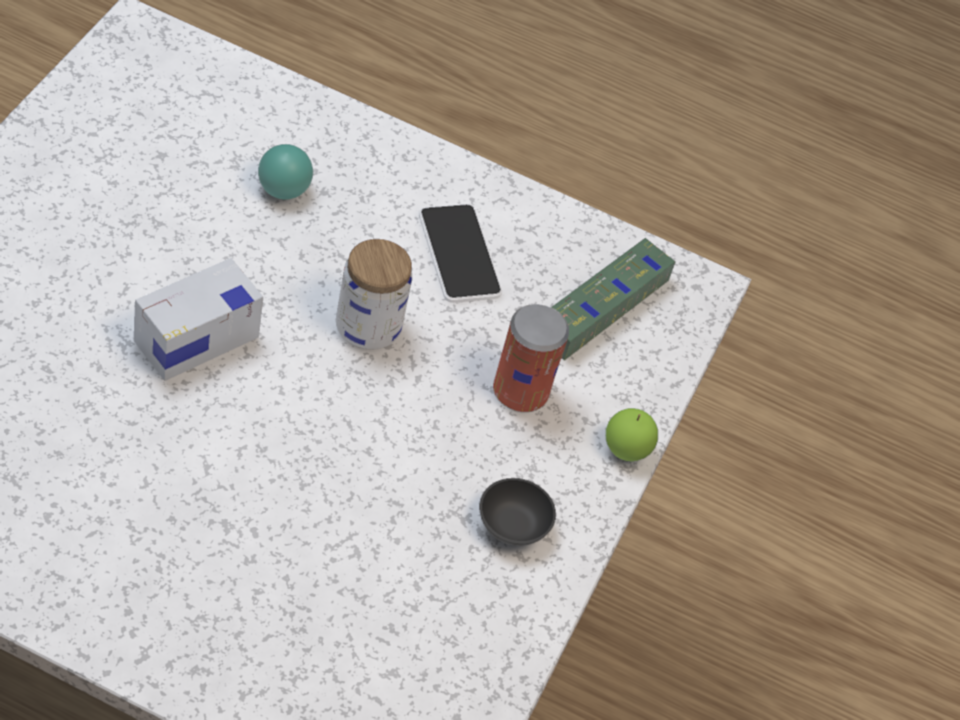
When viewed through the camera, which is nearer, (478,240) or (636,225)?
(478,240)

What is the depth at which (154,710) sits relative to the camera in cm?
186.6

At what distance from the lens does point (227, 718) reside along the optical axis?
187.3 centimetres

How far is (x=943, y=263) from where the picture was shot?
3431 mm

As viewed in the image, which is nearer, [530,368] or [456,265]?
[530,368]

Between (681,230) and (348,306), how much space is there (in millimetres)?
1345

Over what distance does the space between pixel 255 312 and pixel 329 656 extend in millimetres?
415

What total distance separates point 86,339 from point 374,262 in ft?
1.097

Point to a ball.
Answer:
(285,171)

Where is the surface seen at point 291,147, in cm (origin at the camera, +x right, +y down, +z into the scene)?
(-22.5, -25.4, 227.4)

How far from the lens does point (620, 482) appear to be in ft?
6.984

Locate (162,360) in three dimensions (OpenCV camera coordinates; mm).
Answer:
(-349, 1, 2090)

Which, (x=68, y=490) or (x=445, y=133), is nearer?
(x=68, y=490)

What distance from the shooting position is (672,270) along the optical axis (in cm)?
231.2

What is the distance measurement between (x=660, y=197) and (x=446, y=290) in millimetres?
1240

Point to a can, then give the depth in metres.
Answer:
[530,357], 2.084 metres

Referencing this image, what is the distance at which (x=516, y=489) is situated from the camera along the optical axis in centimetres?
207.9

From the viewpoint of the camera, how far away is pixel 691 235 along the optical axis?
3.371 meters

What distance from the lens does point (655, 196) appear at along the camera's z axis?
341.7cm
